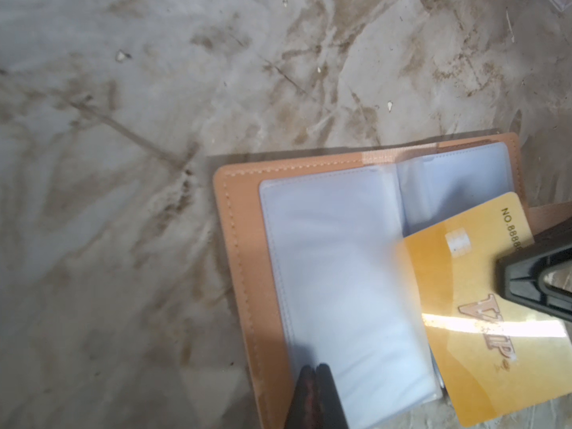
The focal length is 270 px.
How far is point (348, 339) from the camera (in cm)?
10.3
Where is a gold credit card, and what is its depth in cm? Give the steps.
Location: (475, 294)
Edge pixels: (454, 216), (523, 408)
Span in pixels = √((523 − 454)² + (408 − 216)²) = 204 px
Real span ≈ 8.1 cm
Distance from the camera = focal length × real span ÷ span in pixels = 270 × 8.1 ÷ 204 = 10.7 cm
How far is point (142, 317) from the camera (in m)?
0.08
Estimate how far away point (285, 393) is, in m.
0.09
